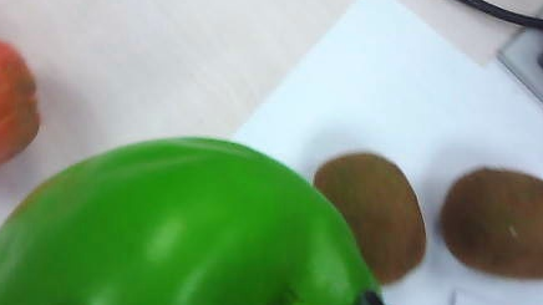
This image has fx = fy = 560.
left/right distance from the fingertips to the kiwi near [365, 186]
82 mm right, approximately.
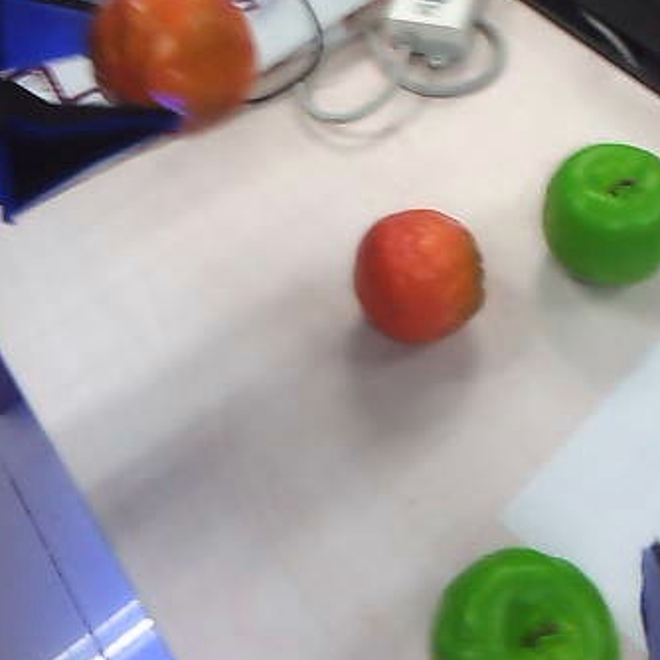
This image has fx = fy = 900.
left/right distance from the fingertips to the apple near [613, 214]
132 mm right, approximately.
